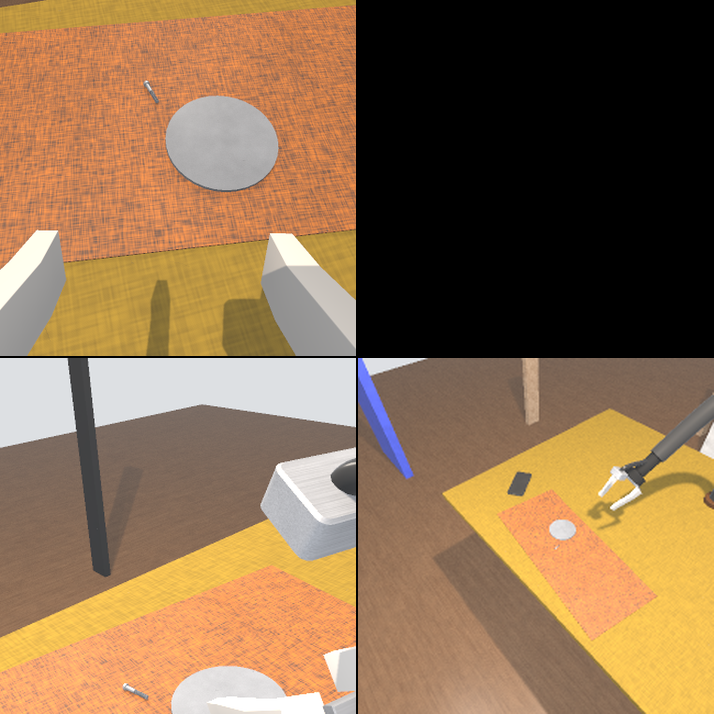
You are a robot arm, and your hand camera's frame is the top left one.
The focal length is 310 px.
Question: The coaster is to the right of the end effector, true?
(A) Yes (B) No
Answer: A

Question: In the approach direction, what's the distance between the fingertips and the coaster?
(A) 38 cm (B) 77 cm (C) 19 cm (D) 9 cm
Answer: C

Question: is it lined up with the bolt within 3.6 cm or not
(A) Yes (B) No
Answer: A

